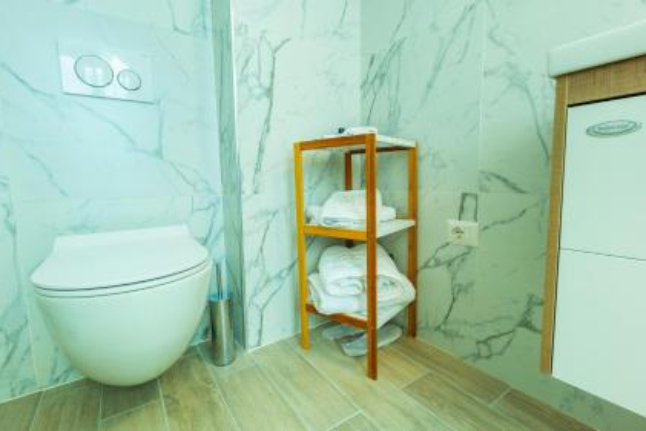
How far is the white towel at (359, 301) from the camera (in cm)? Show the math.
Edges: (308, 290), (415, 296)
Real size ≈ 31.7 cm
Apparent size = √((415 − 308)² + (296 − 290)²) = 107 px
Focal length ≈ 330 px
Distance from the camera = focal length × real size / apparent size = 330 × 31.7 / 107 = 97.8 cm
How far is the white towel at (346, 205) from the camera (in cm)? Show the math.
Edges: (320, 207), (382, 205)
Real size ≈ 18.9 cm
Apparent size = √((382 − 320)² + (207 − 205)²) = 62 px
Distance from the camera = focal length × real size / apparent size = 330 × 18.9 / 62 = 100.6 cm
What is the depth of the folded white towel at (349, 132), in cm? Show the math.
Edges: (322, 135), (378, 131)
Real size ≈ 16.4 cm
Apparent size = √((378 − 322)² + (135 − 131)²) = 56 px
Distance from the camera = focal length × real size / apparent size = 330 × 16.4 / 56 = 96.6 cm
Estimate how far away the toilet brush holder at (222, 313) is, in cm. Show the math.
Edges: (217, 261), (224, 365)
Real size ≈ 32.5 cm
Apparent size = √((224 − 217)² + (365 − 261)²) = 104 px
Distance from the camera = focal length × real size / apparent size = 330 × 32.5 / 104 = 103.1 cm
